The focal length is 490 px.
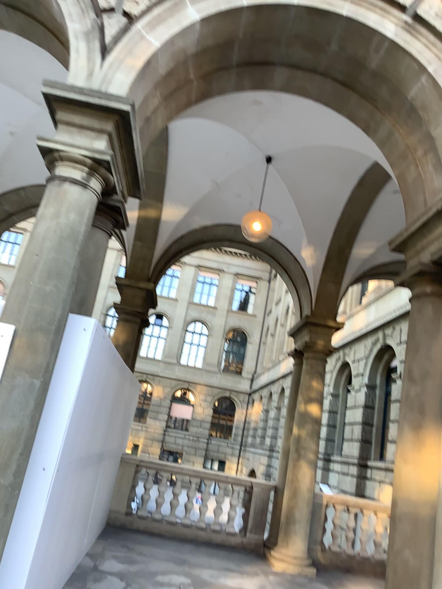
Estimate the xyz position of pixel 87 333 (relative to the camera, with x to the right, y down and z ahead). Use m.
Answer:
(-0.94, 0.32, 3.45)

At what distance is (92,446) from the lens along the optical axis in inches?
178

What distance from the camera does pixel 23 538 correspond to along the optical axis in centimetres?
298

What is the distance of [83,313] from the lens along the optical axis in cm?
375

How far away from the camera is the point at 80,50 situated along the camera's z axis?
3596 millimetres

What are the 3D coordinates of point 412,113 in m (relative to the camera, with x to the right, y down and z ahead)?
(1.63, -1.49, 4.14)

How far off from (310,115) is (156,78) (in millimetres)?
1806

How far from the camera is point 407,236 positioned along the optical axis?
4.38 meters

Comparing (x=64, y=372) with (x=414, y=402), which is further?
(x=414, y=402)

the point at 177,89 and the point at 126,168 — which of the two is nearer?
the point at 126,168

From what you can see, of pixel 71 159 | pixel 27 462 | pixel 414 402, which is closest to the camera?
pixel 27 462

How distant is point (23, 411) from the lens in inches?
114

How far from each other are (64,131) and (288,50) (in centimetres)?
214

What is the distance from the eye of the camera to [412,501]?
356 centimetres

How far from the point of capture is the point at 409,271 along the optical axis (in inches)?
167

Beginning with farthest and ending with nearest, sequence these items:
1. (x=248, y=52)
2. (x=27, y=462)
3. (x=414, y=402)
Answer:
(x=248, y=52)
(x=414, y=402)
(x=27, y=462)

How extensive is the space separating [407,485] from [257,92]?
3734 millimetres

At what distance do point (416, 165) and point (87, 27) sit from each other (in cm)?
294

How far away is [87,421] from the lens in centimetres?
397

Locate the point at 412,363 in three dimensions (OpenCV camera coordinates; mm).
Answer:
(1531, 601, 3904)

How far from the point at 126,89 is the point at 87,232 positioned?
3.53 ft

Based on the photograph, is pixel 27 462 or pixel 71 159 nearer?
pixel 27 462

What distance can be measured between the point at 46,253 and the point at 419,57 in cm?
315
